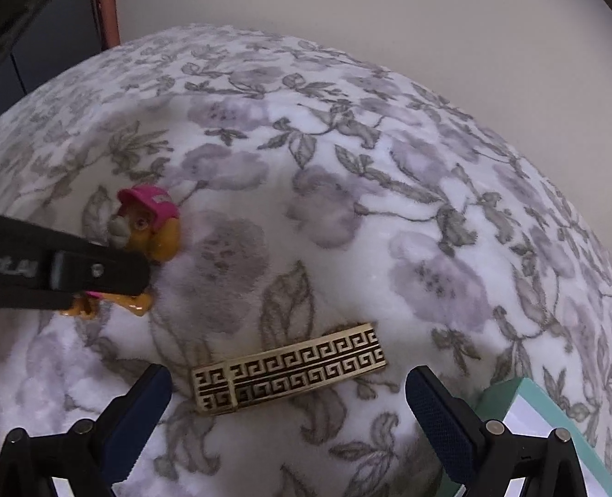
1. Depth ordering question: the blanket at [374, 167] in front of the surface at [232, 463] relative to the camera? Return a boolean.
False
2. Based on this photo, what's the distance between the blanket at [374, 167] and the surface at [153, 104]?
About 21.5 centimetres
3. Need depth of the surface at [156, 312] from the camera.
About 11.8 centimetres
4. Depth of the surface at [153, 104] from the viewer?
About 22.3 centimetres
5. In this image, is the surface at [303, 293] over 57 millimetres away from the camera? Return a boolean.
True
